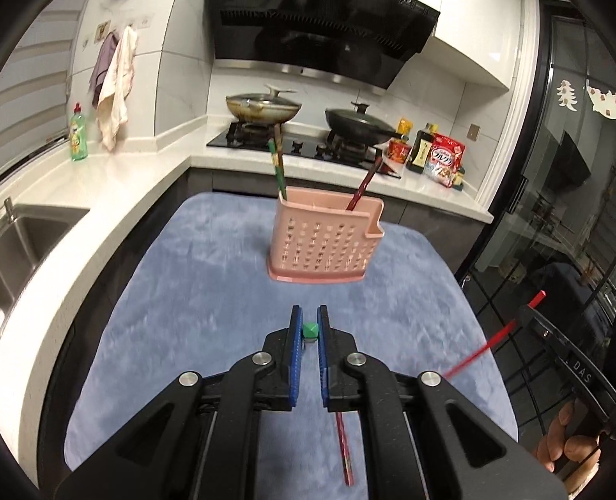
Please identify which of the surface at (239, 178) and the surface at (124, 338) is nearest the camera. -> the surface at (124, 338)
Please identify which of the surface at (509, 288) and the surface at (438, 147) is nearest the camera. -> the surface at (438, 147)
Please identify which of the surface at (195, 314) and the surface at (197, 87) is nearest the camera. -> the surface at (195, 314)
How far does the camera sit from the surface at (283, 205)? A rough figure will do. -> about 33 cm
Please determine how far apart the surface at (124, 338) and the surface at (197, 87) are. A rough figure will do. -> about 107 cm
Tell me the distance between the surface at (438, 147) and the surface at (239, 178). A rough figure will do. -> about 96 cm
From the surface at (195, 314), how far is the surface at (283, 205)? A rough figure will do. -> about 20 cm
